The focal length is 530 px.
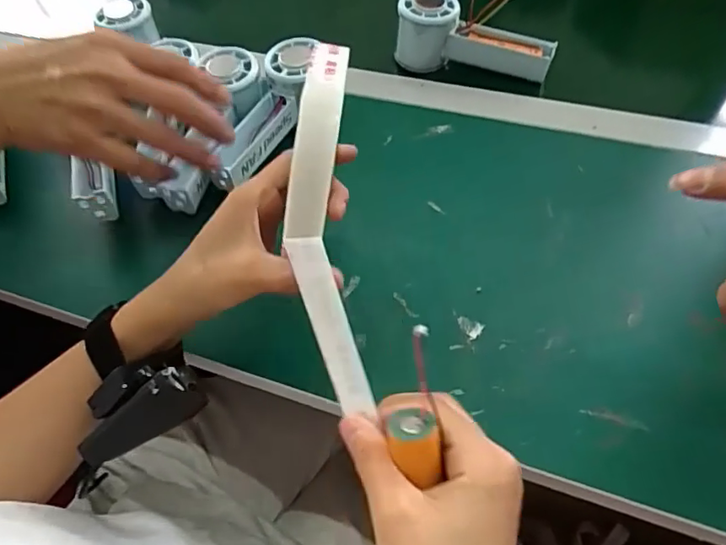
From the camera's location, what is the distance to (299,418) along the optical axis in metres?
0.51

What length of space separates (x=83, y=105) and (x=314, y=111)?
0.516 feet

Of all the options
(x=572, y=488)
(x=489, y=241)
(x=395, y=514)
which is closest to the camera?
(x=395, y=514)

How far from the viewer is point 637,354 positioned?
1.167ft

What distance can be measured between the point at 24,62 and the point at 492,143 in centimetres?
35.6

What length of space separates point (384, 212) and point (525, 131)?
0.15 meters

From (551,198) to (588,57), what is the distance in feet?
1.62

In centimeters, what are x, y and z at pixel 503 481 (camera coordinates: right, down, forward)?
(5.6, 8.3, 21.5)

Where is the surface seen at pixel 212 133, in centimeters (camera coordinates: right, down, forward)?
(-10.8, -9.9, 37.6)

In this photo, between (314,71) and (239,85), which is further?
(239,85)

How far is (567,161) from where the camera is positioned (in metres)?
0.45

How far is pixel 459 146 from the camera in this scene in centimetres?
47.0

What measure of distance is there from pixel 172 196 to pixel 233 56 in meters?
0.14

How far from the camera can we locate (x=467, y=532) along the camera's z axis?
206 millimetres

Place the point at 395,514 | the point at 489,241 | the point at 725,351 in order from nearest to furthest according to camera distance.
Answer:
the point at 395,514 → the point at 725,351 → the point at 489,241

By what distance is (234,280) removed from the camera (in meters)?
0.28

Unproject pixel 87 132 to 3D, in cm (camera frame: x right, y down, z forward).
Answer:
(-17.2, -8.7, 32.4)

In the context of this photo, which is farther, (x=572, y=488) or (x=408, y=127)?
(x=408, y=127)

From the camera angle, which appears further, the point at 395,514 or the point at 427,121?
the point at 427,121

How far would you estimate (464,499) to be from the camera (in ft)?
0.70

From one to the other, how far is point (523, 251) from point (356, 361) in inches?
7.96

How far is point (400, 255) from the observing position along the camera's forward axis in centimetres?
40.7

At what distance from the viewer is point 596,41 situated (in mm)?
786
